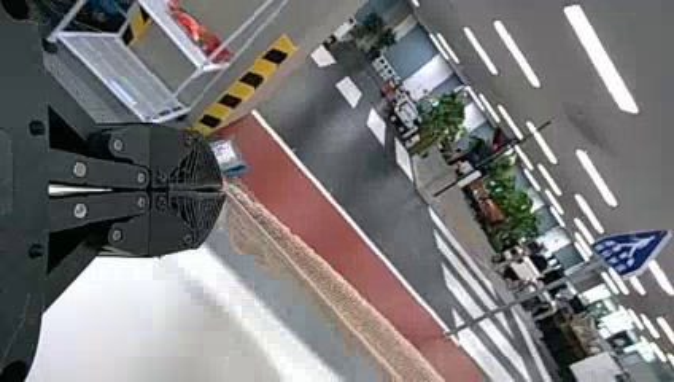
The camera is separated from the surface at (420, 159) by 843 centimetres.
The surface at (417, 128) lies at roughly 903 centimetres from the camera.
Along the camera's viewing axis, the surface at (633, 101) is 336 centimetres out.
Measured from the camera, the surface at (608, 94) is 378 centimetres away.
